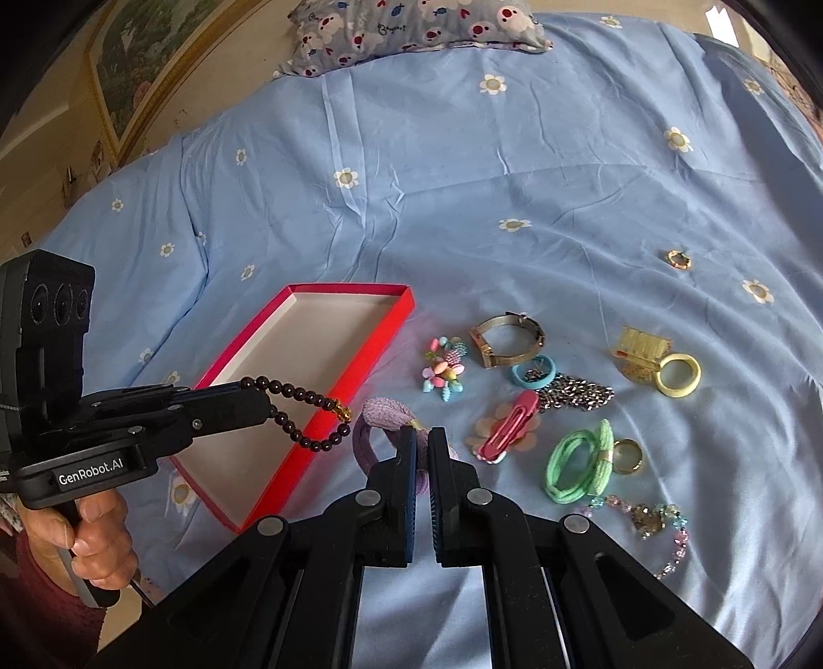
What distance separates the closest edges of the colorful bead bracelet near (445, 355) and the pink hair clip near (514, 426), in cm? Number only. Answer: 4.6
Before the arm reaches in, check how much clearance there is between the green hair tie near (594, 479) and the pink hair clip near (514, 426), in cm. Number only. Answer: 3.0
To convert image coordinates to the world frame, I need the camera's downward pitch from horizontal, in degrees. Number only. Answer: 38
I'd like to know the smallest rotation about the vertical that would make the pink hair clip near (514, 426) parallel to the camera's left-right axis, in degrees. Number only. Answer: 43
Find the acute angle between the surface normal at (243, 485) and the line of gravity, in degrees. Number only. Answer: 3
